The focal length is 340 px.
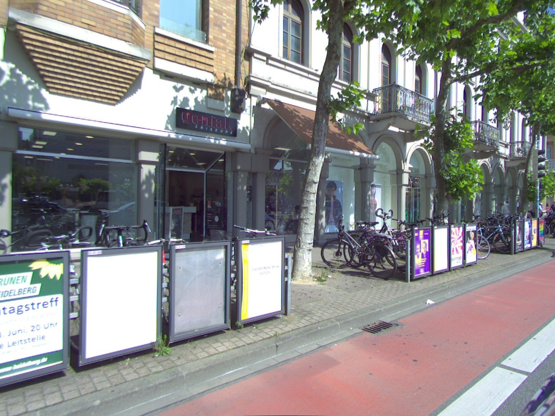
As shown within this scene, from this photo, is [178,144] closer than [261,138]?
Yes

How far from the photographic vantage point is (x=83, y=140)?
34.8 ft

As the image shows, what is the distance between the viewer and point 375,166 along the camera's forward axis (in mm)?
12763

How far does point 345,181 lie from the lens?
13378mm

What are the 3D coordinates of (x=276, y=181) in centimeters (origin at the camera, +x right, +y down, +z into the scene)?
(-3, -97, 1304)

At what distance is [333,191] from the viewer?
12.6 meters

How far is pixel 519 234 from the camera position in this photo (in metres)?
9.92

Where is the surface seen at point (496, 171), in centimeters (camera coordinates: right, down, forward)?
(1346, -217, 2074)

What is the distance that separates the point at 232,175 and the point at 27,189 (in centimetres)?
1176

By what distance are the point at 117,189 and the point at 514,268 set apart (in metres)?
9.97

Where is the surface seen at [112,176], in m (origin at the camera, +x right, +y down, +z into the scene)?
(-4.13, -0.75, 8.73)

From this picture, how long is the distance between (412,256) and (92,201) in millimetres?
7606

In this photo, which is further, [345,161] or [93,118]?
[345,161]

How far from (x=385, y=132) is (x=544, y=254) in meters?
6.50

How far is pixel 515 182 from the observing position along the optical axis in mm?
23735

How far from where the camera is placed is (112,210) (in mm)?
8710

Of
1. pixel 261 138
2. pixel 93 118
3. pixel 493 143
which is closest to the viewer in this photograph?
pixel 93 118

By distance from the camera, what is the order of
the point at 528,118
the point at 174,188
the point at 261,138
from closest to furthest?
the point at 261,138 < the point at 528,118 < the point at 174,188

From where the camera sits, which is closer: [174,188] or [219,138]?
[219,138]

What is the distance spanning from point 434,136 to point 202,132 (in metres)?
6.79

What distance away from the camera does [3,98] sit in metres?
6.08

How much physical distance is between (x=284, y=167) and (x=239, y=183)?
3421 mm

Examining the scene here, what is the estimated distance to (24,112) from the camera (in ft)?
19.6
